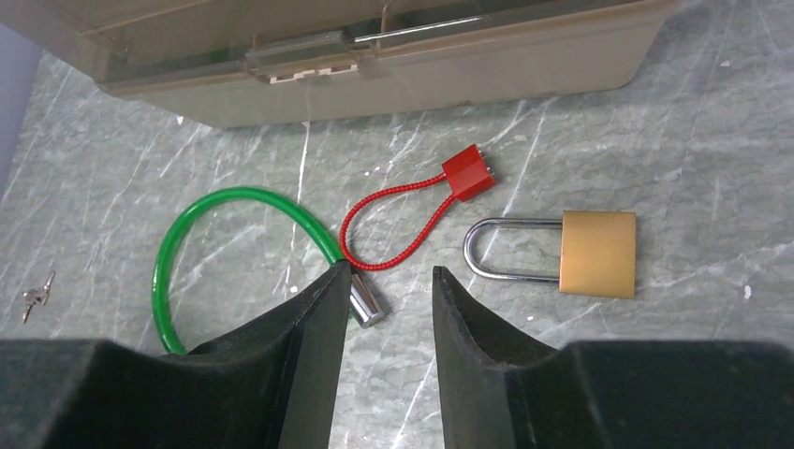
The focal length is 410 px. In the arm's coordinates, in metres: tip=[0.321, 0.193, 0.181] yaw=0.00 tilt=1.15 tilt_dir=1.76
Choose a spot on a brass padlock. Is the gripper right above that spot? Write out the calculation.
Brass padlock: pixel (599, 233)
Where the gripper would land: (486, 299)
Error right in the picture ≈ 0.080 m
Error up in the picture ≈ 0.040 m
Picture right, in the arm's axes = (cos(yaw), sin(yaw)) = (cos(0.00), sin(0.00)) = (1.000, 0.000)
Picture up, in the arm's axes = (-sin(yaw), cos(yaw)) = (0.000, 1.000)
Move = error right × picture right + error up × picture up = 0.080 × (1.000, 0.000) + 0.040 × (0.000, 1.000) = (0.080, 0.040) m
New position = tip + move = (0.321, 0.193) + (0.080, 0.040) = (0.401, 0.233) m
Length of the move = √(0.080² + 0.040²) = 0.089 m
Lined up (within 0.02 m)? 0.089 ≥ 0.02, so no
